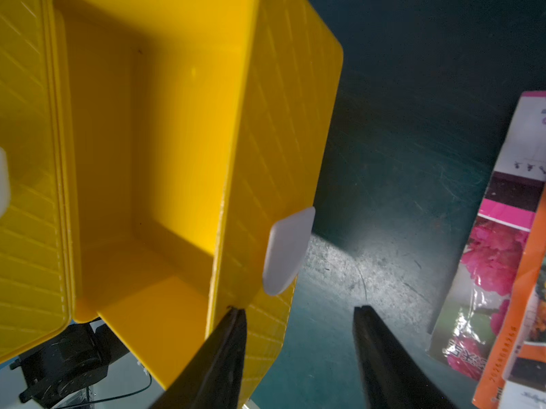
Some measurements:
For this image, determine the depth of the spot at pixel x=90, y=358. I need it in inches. Roughly 16.1 in from the viewpoint.
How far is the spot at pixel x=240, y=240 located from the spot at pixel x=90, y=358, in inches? Around 18.8 in, point to point.
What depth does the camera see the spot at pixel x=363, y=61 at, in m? About 0.170 m from the camera.
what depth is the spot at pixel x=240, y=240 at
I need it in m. The depth is 0.090 m.
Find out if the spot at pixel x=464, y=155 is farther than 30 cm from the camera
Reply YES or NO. NO
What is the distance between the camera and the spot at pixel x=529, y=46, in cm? The depth is 11.5 cm.
